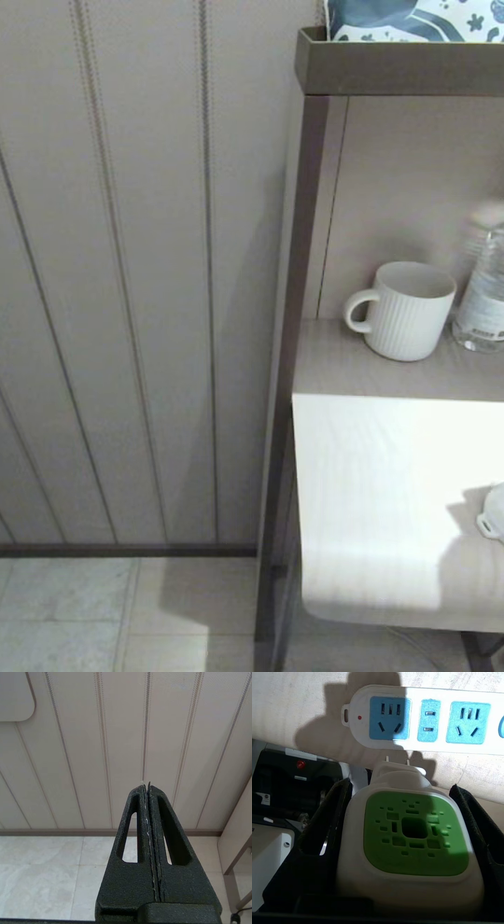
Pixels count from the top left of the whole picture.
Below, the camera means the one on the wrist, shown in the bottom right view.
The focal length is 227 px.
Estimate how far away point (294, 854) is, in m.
0.078
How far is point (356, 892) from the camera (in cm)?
7.2
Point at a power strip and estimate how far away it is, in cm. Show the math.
Position in the image: (448, 721)
Endpoints: (443, 751), (446, 689)
Span in pixels = √((446 − 443)² + (751 − 689)²) = 62 px
Physical span ≈ 4.9 cm
Depth = focal length × physical span ÷ span in pixels = 227 × 4.9 ÷ 62 = 17.9 cm
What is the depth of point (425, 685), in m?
0.197
